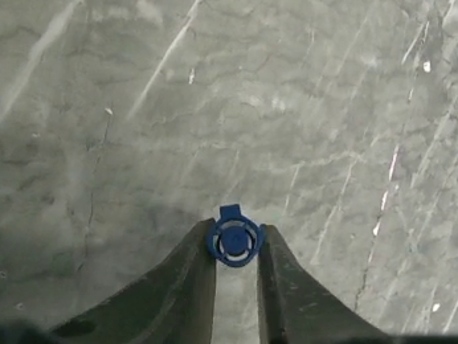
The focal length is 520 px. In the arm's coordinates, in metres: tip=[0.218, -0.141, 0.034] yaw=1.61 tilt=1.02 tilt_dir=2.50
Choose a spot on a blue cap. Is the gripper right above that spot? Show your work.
Blue cap: pixel (232, 238)
Going straight down, the gripper lands at: (238, 234)
Gap right in the picture ≈ -0.011 m
Gap up in the picture ≈ 0.003 m
Picture right, in the arm's axes = (cos(yaw), sin(yaw)) = (cos(1.61), sin(1.61)) = (-0.039, 0.999)
Picture up, in the arm's axes = (-sin(yaw), cos(yaw)) = (-0.999, -0.039)
Move = gap right * picture right + gap up * picture up = -0.011 * (-0.039, 0.999) + 0.003 * (-0.999, -0.039) = (-0.003, -0.011) m
Target = tip + move = (0.218, -0.141) + (-0.003, -0.011) = (0.215, -0.152) m
Distance to move = sqrt((-0.003)^2 + (-0.011)^2) = 0.011 m
Lined up (within 0.02 m)? 0.011 < 0.02, so yes
